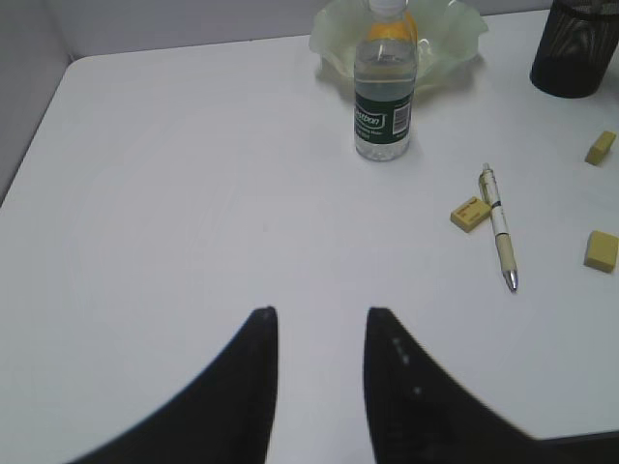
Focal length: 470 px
**Question:** Before the grasp: does the eraser at pixel (467, 217) fit within a 1.6 inches grip aperture? (yes/no)
**Answer:** yes

**Question:** How far is it from the eraser at pixel (467, 217) over to the bottle at pixel (385, 60) in inches?
**Answer:** 6.3 inches

**Question:** what length is the eraser at pixel (467, 217)
Answer in inches.
**Answer:** 1.4 inches

